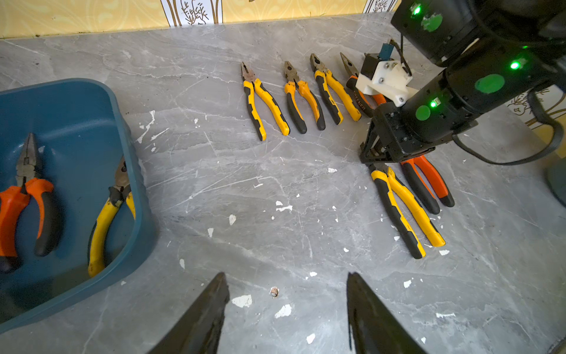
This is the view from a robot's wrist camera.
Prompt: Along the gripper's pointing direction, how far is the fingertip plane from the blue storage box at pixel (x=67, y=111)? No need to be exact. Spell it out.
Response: twenty centimetres

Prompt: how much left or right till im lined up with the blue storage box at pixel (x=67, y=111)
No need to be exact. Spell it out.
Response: left: twenty-nine centimetres

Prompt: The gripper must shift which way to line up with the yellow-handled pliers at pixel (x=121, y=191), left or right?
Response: left

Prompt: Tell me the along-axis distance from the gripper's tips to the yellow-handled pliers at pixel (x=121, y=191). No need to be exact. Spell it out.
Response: fourteen centimetres

